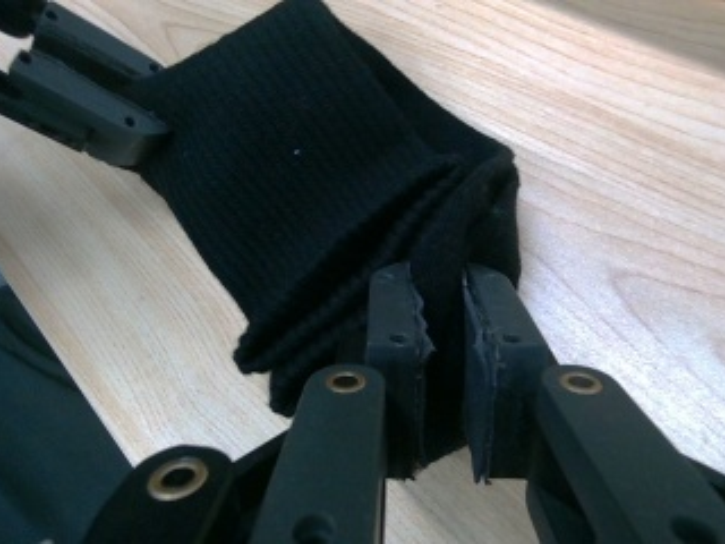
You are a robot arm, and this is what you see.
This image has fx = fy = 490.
Find the distance between point (442, 386) and the camera.
a) 3.7 inches
b) 7.6 inches
a
Give the depth of the cloth at (311, 191) relative to the camera.
a) 11.1 inches
b) 5.3 inches
b
How far away does point (640, 264) sit from the point where this was shot?
a) 2.7 inches
b) 5.0 inches
b
camera to point (660, 94) distance pls
a) 19.7 inches
b) 5.6 inches
c) 12.9 inches
d) 8.5 inches
b
